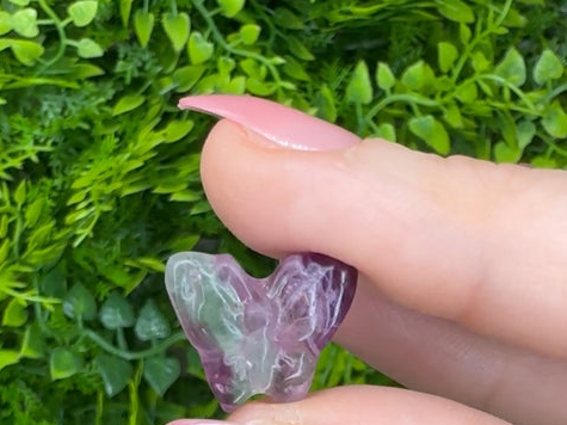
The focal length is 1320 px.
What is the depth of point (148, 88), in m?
0.200
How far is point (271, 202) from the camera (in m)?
0.158
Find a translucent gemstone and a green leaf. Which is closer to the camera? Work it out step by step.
Translucent gemstone: pixel (258, 321), depth ≈ 14.9 cm
Green leaf: pixel (359, 85), depth ≈ 19.3 cm
Compare the depths: 14.9 < 19.3
Answer: translucent gemstone
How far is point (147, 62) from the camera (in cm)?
19.6
